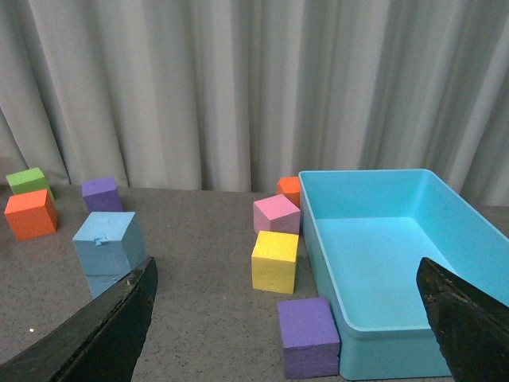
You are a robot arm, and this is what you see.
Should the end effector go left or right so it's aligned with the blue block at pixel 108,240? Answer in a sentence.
I'm going with left.
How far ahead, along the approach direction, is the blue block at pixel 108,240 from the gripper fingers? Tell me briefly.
Close to 22.3 cm.
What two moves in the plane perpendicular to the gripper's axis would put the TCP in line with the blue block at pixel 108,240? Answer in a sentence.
It's 18.4 cm to the left and 16.7 cm down.
